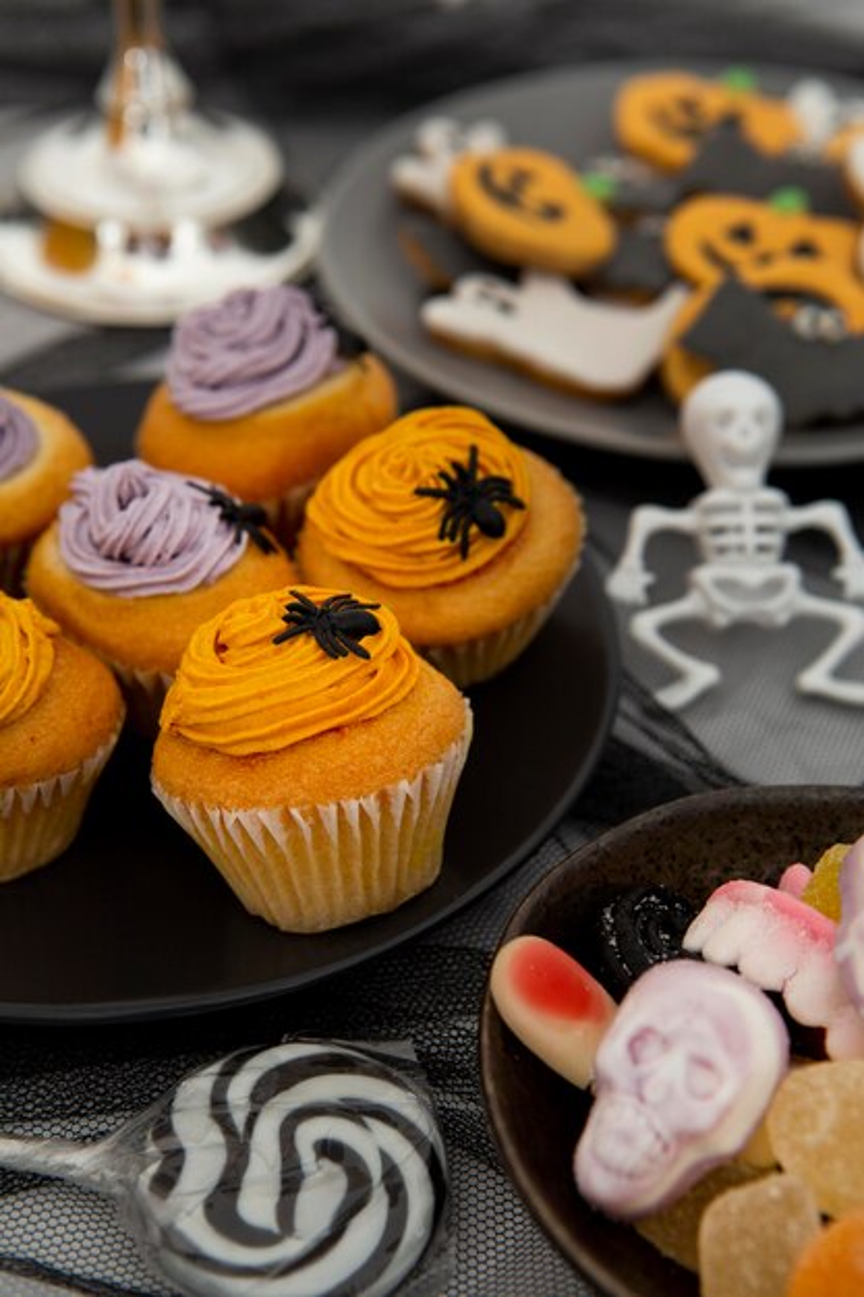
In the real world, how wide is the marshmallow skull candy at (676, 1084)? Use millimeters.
Around 31 millimeters, I'd say.

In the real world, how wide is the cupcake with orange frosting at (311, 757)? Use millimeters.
Around 68 millimeters, I'd say.

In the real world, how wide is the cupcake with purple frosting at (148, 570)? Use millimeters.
Around 53 millimeters, I'd say.

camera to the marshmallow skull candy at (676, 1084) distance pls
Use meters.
I'd estimate 0.431 meters.

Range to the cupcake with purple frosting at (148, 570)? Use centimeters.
The cupcake with purple frosting at (148, 570) sits about 55.2 centimeters away.

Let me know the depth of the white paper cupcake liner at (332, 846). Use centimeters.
51.1 centimeters from the camera.

